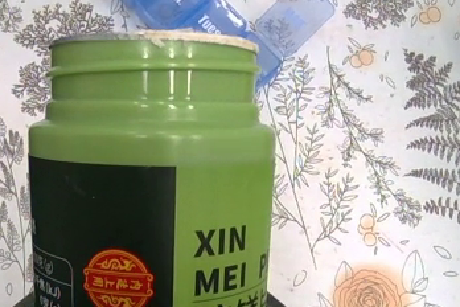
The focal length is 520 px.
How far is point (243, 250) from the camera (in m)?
0.093
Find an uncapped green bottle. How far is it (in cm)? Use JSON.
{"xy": [151, 207], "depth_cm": 8.4}
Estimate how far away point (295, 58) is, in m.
0.319
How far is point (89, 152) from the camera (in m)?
0.085
